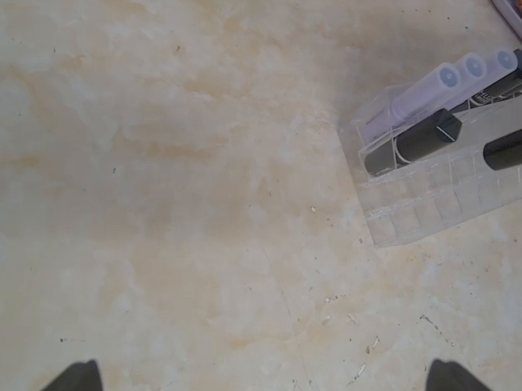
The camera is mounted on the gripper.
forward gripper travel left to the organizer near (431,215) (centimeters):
18.7
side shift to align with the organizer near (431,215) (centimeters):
14.9 right
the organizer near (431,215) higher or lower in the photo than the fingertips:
higher
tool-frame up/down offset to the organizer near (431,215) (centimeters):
7.6 down
